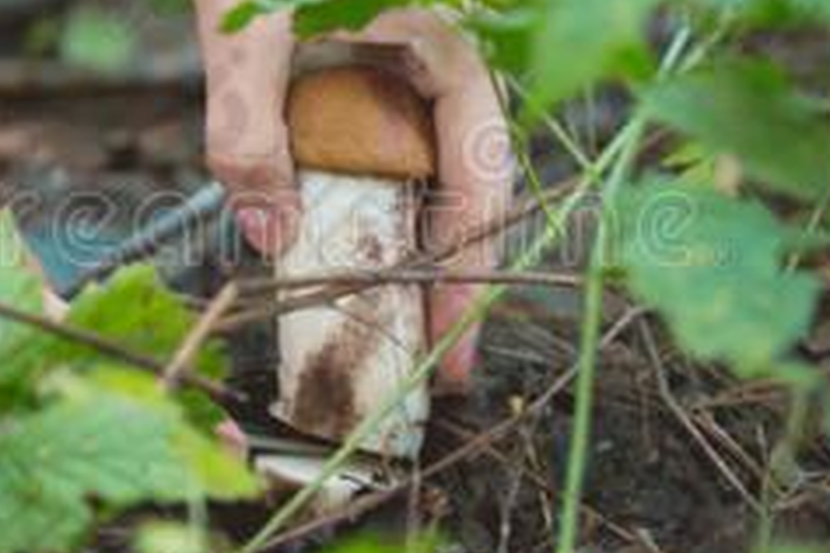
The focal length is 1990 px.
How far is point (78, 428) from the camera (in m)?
0.408
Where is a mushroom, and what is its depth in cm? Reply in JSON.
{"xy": [355, 236], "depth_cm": 57.1}
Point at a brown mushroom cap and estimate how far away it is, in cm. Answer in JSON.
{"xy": [358, 124], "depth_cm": 56.7}
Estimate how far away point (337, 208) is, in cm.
57.1
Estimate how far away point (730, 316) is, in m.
0.388
